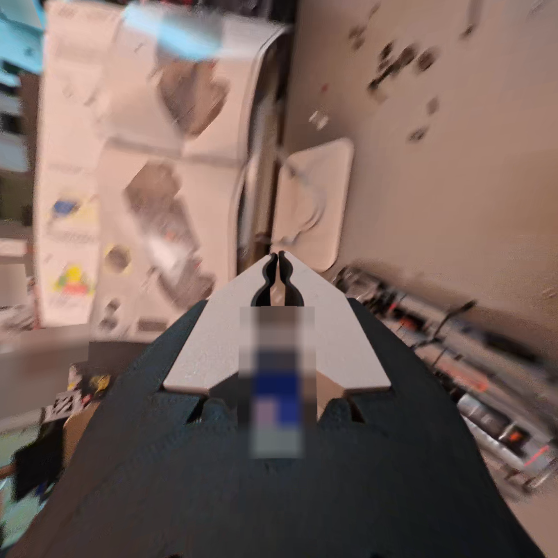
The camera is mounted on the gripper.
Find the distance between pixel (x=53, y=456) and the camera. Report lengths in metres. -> about 1.363 meters
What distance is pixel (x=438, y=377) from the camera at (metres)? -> about 0.240 meters
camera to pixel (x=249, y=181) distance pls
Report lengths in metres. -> about 0.301 meters
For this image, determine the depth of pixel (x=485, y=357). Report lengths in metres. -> about 0.217 meters
